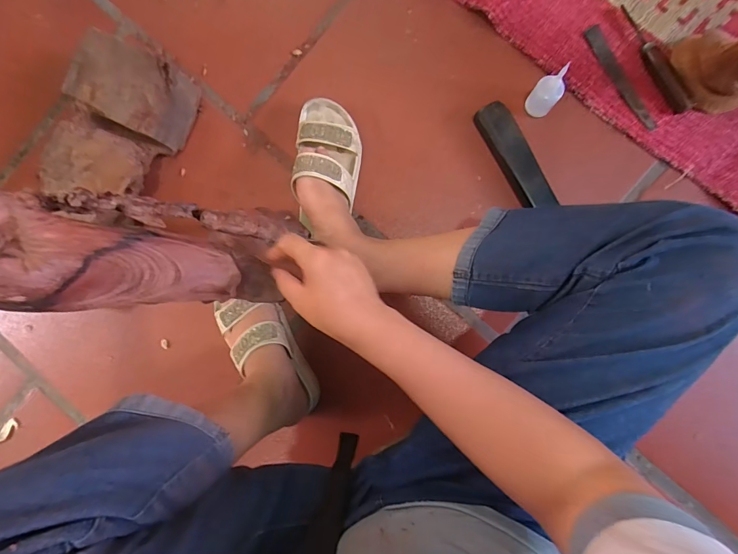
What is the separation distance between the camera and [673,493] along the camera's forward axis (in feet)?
1.726

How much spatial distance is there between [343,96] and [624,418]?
0.525 metres

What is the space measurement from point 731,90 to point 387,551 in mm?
649

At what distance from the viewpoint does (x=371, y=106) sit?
21.87 inches

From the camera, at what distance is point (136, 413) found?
0.956ft

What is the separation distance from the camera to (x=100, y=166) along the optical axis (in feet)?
1.654

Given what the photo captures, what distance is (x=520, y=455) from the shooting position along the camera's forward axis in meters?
0.280

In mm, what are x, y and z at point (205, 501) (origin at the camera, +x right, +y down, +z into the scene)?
(-117, 160, 270)

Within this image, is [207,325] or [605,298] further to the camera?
[207,325]

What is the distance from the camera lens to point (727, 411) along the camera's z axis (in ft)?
2.205

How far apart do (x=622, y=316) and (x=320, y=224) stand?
1.084 ft

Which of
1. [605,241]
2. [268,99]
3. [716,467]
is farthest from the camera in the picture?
[716,467]

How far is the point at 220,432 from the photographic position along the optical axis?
12.36 inches

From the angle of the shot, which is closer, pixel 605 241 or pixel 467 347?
pixel 605 241

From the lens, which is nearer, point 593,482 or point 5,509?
point 5,509

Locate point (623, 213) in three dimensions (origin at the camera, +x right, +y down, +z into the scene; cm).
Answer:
(22.6, -5.6, 33.6)

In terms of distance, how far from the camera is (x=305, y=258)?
336 mm

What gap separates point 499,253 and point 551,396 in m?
0.142

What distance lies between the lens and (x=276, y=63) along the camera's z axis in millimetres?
576

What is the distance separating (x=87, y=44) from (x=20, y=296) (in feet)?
1.407

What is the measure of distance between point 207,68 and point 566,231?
22.24 inches

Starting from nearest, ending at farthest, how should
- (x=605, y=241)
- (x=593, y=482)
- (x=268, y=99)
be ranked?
(x=593, y=482), (x=605, y=241), (x=268, y=99)

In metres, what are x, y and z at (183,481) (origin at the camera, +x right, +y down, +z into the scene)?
(-0.125, 0.138, 0.255)
